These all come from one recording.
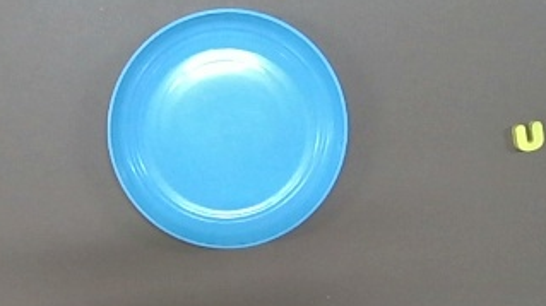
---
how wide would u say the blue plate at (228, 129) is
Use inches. 7.8
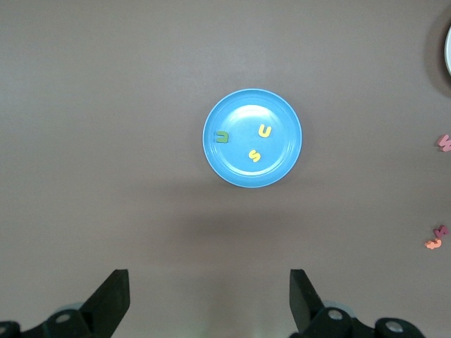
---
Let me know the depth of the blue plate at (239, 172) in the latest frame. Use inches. 22.4
